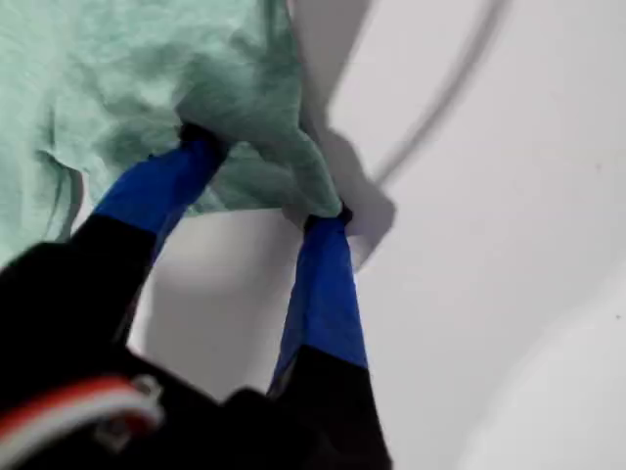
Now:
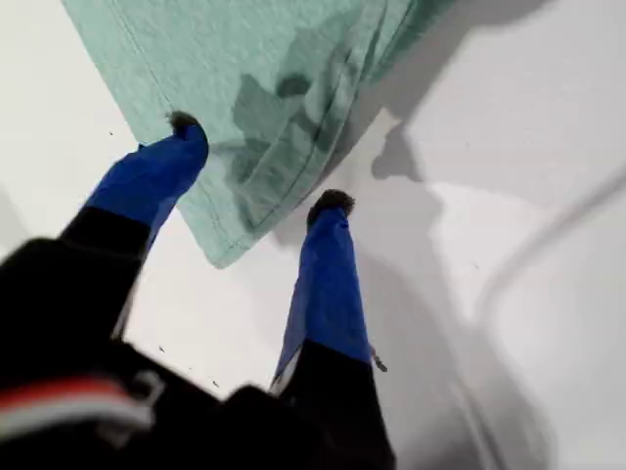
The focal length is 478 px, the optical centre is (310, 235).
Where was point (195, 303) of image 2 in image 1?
out of view
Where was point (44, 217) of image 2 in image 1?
out of view
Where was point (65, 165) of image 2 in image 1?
out of view
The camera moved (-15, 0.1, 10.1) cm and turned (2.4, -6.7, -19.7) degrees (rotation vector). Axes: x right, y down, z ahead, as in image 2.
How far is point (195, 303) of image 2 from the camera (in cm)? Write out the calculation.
In image 1: out of view, so can't triangulate
Estimated depth ≈ 22.5 cm
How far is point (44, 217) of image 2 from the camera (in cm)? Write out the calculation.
In image 1: out of view, so can't triangulate
Estimated depth ≈ 25.4 cm
